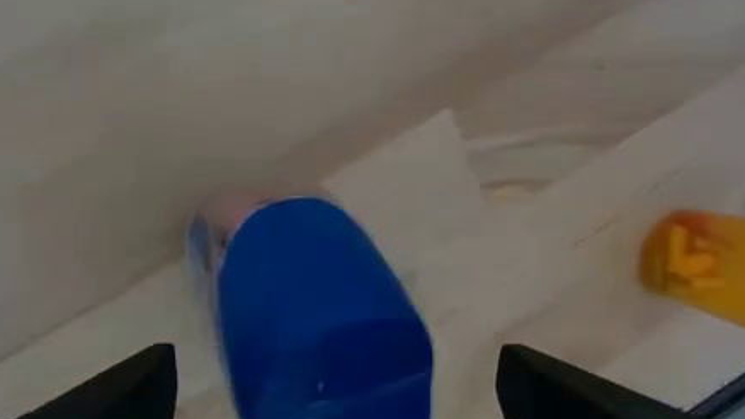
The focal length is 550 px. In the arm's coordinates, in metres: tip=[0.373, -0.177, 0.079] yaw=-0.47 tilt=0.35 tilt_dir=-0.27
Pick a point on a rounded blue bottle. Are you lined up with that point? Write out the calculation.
Rounded blue bottle: pixel (315, 348)
Where the gripper would land: (343, 372)
Gap right in the image ≈ -0.008 m
Gap up in the image ≈ 0.007 m
Image right, in the arm's axes = (cos(yaw), sin(yaw)) = (cos(-0.47), sin(-0.47)) = (0.892, -0.453)
Image up, in the arm's axes = (-sin(yaw), cos(yaw)) = (0.453, 0.892)
Move = gap right × image right + gap up × image up = -0.008 × (0.892, -0.453) + 0.007 × (0.453, 0.892) = (-0.004, 0.010) m
Goal = tip + move = (0.373, -0.177) + (-0.004, 0.010) = (0.369, -0.167) m
Distance to move = √((-0.004)² + 0.010²) = 0.011 m
Lined up (within 0.02 m)? 0.011 < 0.02, so yes
